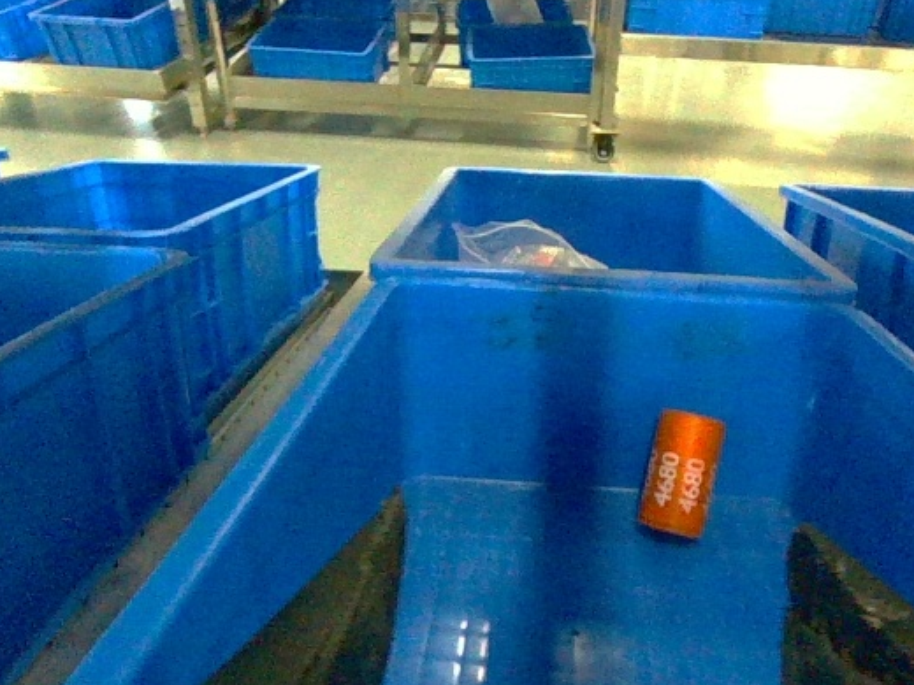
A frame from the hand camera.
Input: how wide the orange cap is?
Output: 4.2 cm
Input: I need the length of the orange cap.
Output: 8.2 cm
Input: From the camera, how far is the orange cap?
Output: 45.7 cm
